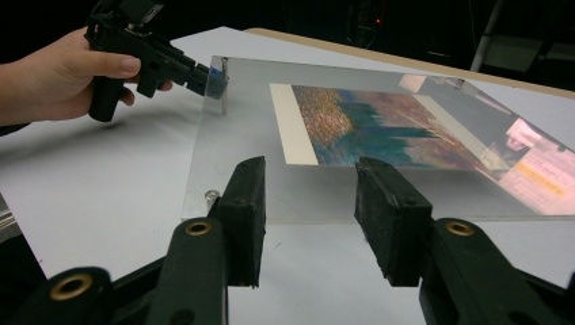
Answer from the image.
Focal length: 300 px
Q: which one is more distant point [65, 98] or point [384, 282]
Reply in plain English.
A: point [65, 98]
Q: which one is more distant point [407, 52] or point [567, 122]
Reply in plain English.
A: point [407, 52]
Q: which one is more distant point [175, 75] or point [407, 243]
Reply in plain English.
A: point [175, 75]
Q: Estimate the true distance between point [384, 282] and point [63, 100]. Reply in plain English.
A: It comes to 33.6cm.
Q: Quick one: depth of point [63, 100]? Reply in plain English.
A: About 29.4cm from the camera.
Q: Say how far point [175, 75] is from point [407, 243]. Reply in plain English.
A: 28.9cm or so.
